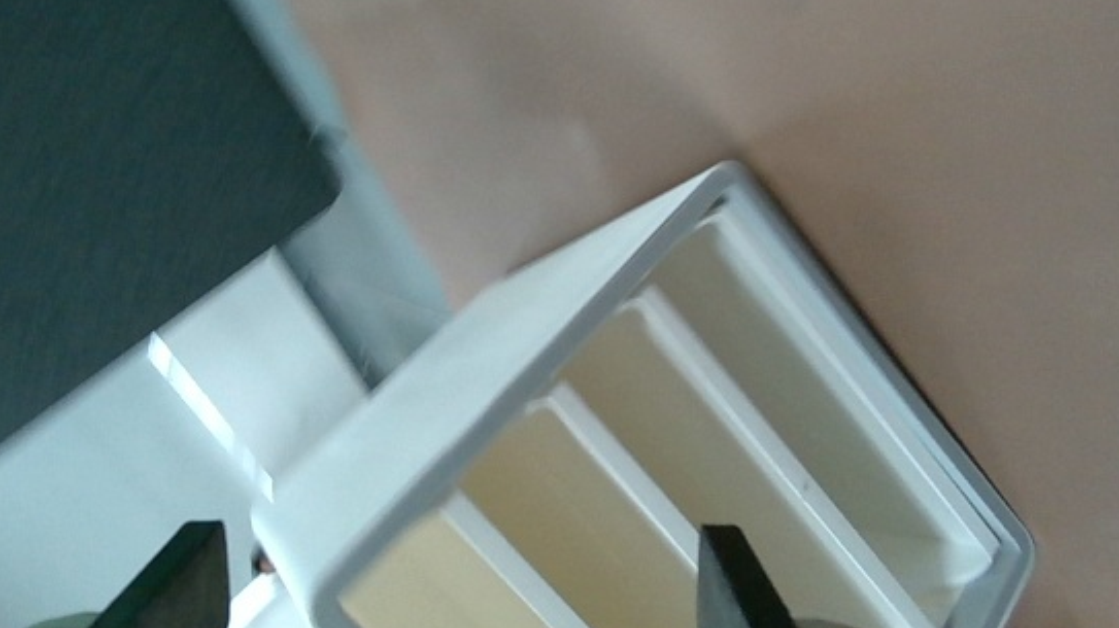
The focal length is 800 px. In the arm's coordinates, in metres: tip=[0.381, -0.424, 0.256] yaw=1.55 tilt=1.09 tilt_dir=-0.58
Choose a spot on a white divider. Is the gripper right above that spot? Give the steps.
White divider: pixel (784, 519)
Going straight down, the gripper lands at: (1017, 3)
Error right in the image ≈ 0.041 m, after correcting for the viewing angle (in raw pixels, the point is left of the landing spot)
Error up in the image ≈ -0.253 m
Image right, in the arm's axes = (cos(yaw), sin(yaw)) = (cos(1.55), sin(1.55)) = (0.021, 1.000)
Image up, in the arm's axes = (-sin(yaw), cos(yaw)) = (-1.000, 0.021)
Move = error right * image right + error up * image up = 0.041 * (0.021, 1.000) + (-0.253) * (-1.000, 0.021) = (0.254, 0.036) m
Goal = tip + move = (0.381, -0.424) + (0.254, 0.036) = (0.635, -0.388) m
Length of the move = sqrt(0.254^2 + 0.036^2) = 0.257 m
Lined up (within 0.02 m)? 0.257 >= 0.02, so no
